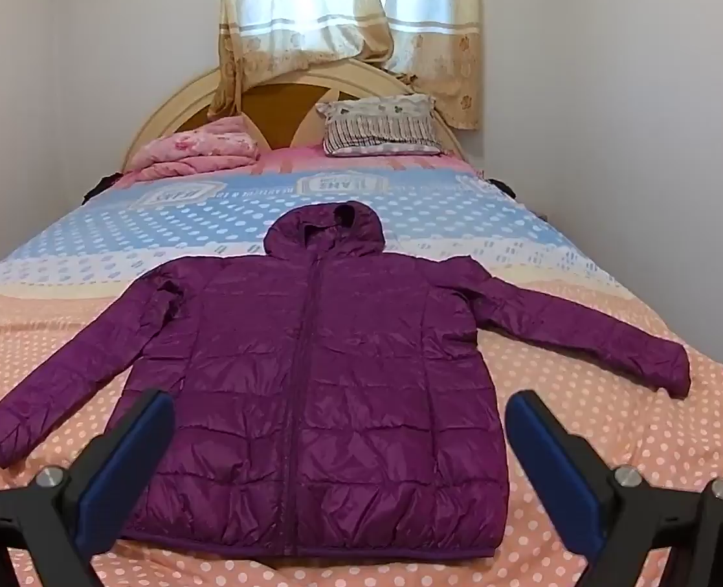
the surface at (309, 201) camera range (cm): 109
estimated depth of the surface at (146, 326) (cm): 52
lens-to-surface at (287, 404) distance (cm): 40
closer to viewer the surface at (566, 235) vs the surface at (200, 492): surface at (200, 492)
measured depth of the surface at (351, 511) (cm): 30
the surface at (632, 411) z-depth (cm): 37
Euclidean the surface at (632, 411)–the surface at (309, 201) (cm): 94
